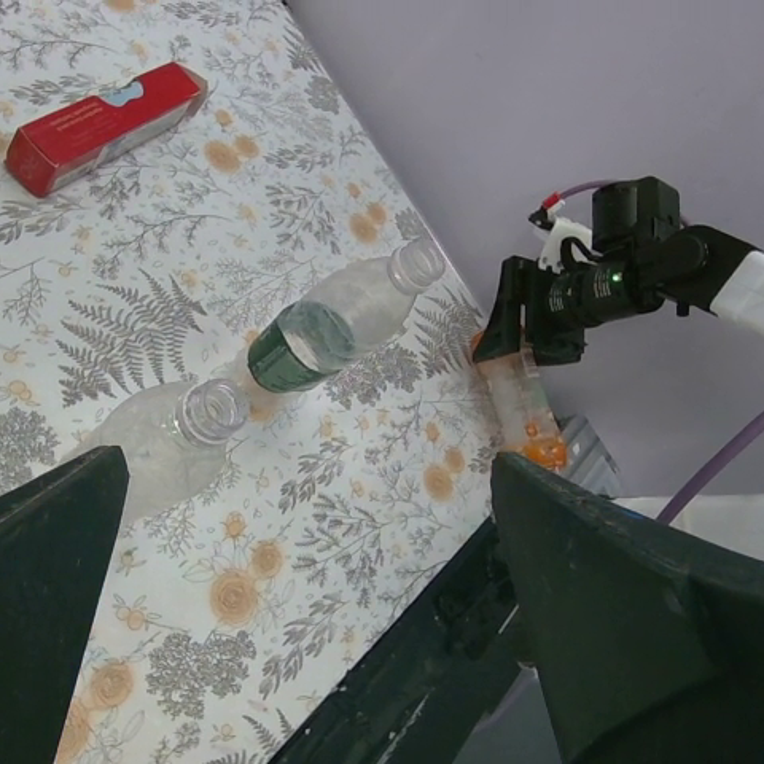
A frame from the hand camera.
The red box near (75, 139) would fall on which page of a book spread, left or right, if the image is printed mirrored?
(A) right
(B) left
(A) right
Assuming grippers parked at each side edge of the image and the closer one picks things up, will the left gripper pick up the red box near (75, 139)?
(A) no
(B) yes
(B) yes
